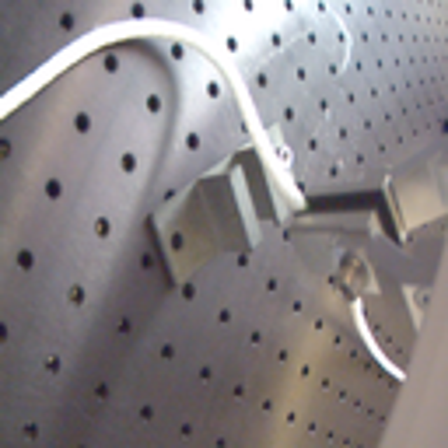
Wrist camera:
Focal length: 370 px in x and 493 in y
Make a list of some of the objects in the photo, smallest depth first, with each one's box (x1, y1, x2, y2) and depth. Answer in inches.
1. white cable: [0, 18, 304, 210]; 5.6 in
2. gray metal bracket: [150, 147, 290, 284]; 6.7 in

